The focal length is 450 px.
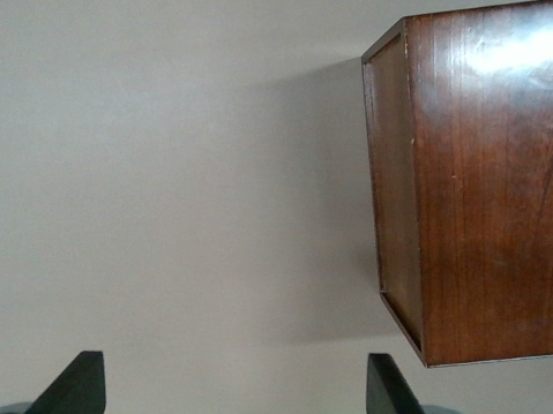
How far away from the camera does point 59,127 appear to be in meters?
0.629

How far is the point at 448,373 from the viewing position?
682 millimetres

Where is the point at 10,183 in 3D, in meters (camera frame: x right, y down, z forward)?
(-0.390, -0.034, 0.641)

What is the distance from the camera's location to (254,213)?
64.7cm

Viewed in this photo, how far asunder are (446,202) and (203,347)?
430 millimetres

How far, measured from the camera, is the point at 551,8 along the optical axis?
0.403 metres

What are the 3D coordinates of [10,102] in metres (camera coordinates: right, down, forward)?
(-0.379, -0.150, 0.623)

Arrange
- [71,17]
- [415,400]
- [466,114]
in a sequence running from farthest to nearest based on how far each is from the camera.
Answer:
[71,17] → [466,114] → [415,400]

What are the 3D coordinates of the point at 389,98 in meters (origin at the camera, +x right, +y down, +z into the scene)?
(0.123, -0.118, 0.491)

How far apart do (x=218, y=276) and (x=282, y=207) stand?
140mm

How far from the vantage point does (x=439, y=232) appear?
0.434 metres

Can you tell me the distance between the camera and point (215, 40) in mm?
610

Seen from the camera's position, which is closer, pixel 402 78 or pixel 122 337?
pixel 402 78

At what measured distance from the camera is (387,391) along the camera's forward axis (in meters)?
0.125

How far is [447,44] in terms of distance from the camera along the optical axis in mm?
407

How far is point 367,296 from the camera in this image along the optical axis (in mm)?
666

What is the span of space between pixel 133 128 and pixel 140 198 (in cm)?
10.1

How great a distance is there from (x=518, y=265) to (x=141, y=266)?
49.1cm

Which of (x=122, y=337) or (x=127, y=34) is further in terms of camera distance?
(x=122, y=337)

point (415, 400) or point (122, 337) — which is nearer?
point (415, 400)

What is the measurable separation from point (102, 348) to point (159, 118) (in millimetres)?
364

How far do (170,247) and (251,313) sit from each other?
15.6cm

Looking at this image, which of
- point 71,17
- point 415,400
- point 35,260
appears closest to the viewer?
point 415,400
